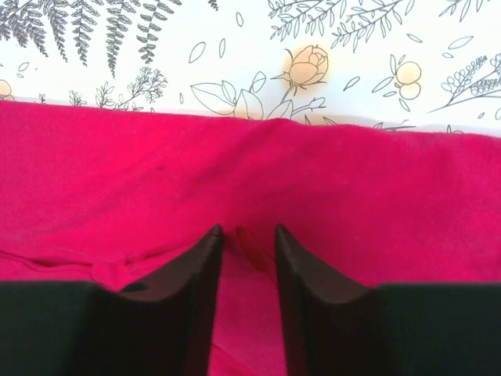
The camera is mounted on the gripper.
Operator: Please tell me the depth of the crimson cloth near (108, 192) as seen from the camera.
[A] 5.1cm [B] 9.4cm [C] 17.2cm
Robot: C
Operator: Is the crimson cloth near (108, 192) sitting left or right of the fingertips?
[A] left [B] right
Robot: A
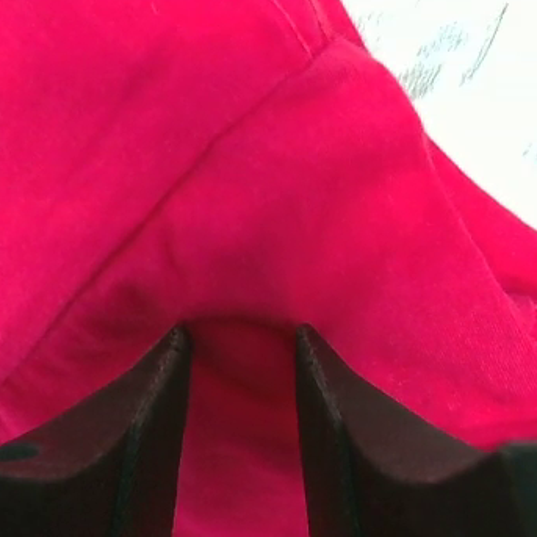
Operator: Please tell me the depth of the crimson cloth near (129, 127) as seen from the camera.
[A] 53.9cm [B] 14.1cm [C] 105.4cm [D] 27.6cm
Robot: B
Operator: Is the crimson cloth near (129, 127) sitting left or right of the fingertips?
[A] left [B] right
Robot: A
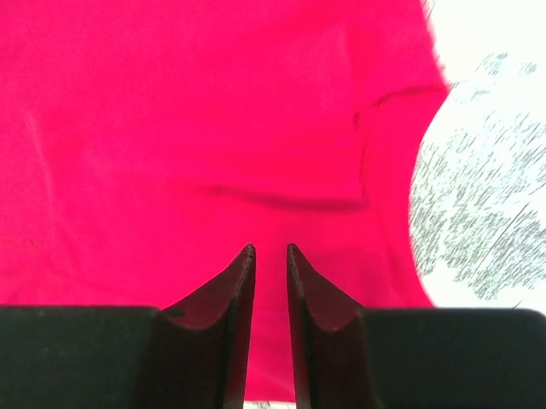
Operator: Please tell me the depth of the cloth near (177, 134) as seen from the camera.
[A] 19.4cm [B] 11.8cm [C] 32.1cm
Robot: A
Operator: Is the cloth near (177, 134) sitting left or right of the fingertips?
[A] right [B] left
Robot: B
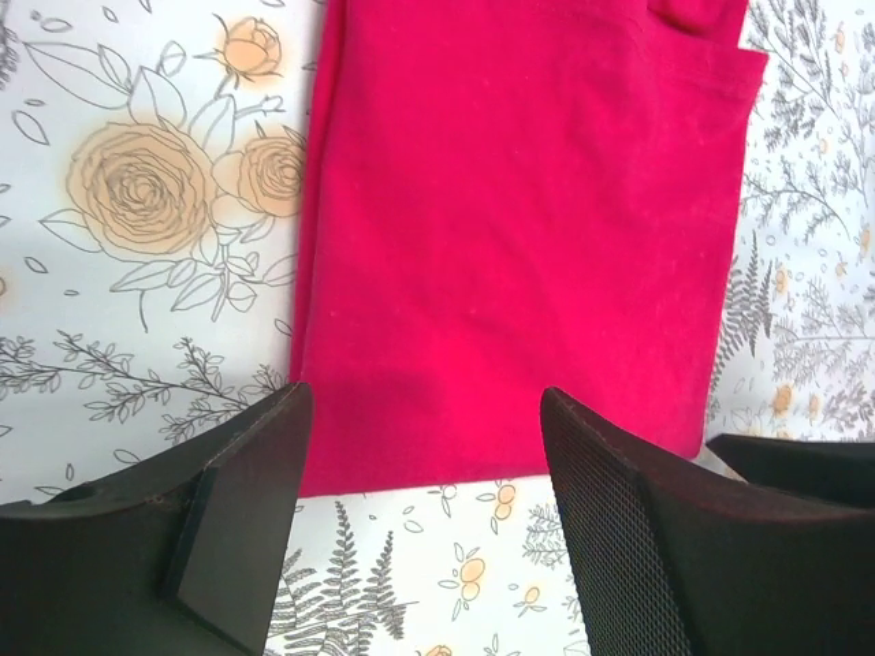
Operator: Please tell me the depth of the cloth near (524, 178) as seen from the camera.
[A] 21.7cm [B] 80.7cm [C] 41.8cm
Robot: A
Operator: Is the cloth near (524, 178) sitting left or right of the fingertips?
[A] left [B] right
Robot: B
